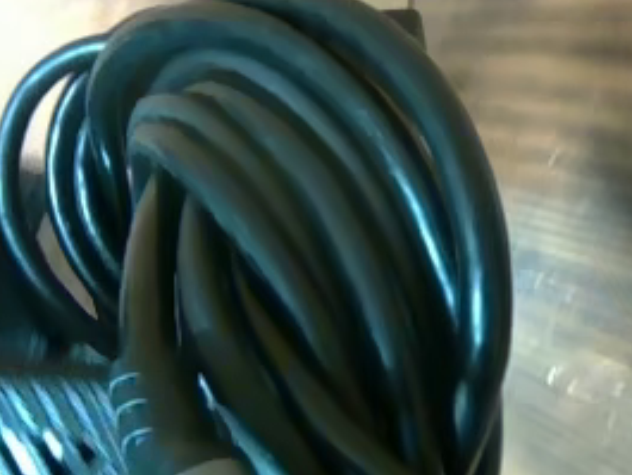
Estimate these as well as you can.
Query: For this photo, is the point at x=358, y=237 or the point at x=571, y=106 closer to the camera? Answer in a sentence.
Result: The point at x=358, y=237 is nearer.
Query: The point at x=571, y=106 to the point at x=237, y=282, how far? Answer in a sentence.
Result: My estimate is 6.1 centimeters.
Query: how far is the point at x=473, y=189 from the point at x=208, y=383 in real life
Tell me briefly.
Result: Around 3.8 centimeters.
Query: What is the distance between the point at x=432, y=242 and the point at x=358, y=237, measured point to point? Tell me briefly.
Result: About 0.9 centimeters, straight-line.
